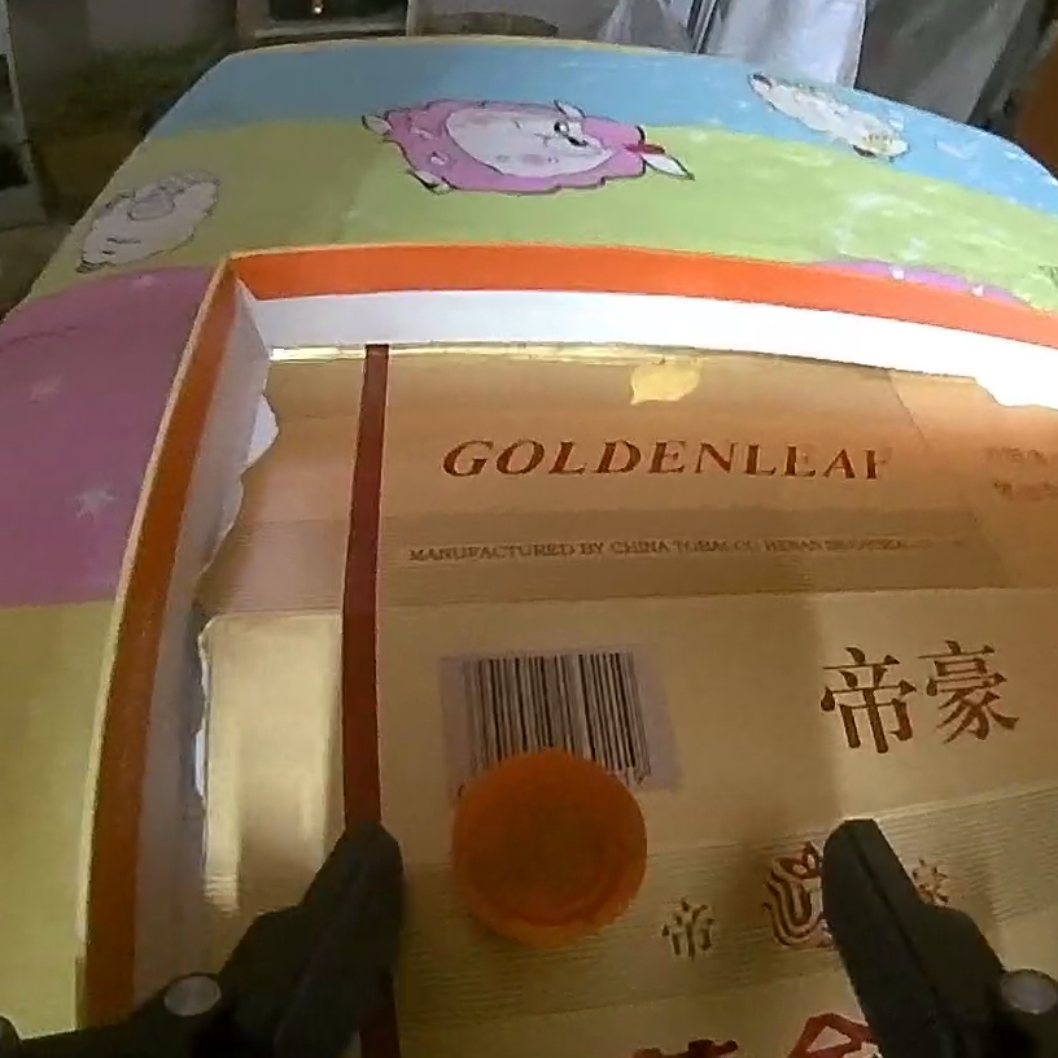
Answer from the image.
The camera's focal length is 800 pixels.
The estimated width of the orange cap is 3.0 cm.
The orange cap is at a depth of 11.7 cm.
